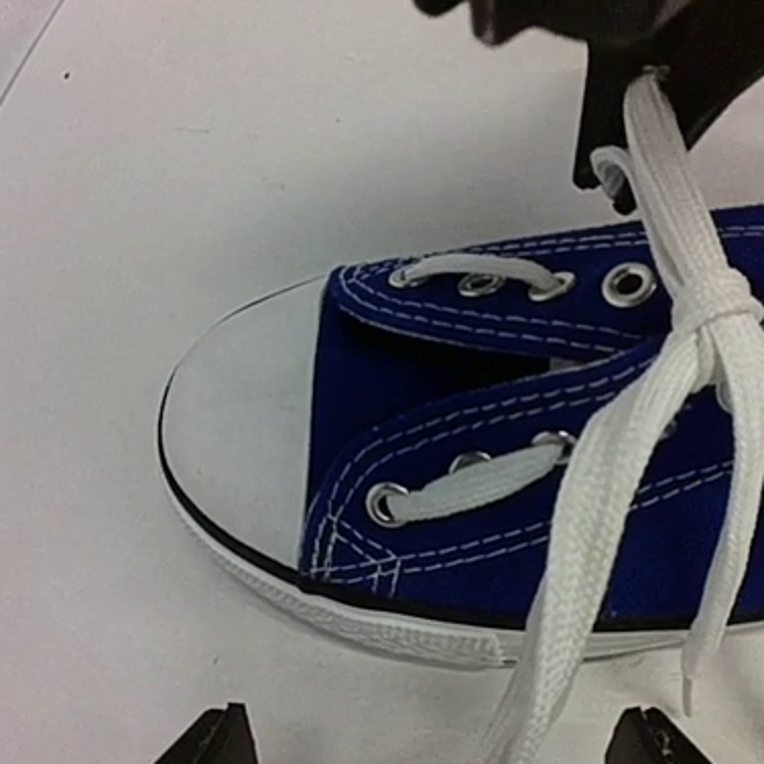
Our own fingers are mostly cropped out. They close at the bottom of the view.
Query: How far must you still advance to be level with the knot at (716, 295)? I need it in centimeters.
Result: 3.0 centimeters
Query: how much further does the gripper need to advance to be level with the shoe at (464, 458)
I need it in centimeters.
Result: 4.7 centimeters
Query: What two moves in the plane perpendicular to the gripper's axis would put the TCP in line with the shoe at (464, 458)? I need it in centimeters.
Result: 0.4 centimeters right, 2.1 centimeters up
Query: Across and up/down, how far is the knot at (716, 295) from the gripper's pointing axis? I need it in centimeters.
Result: 4.0 centimeters right, 5.9 centimeters up
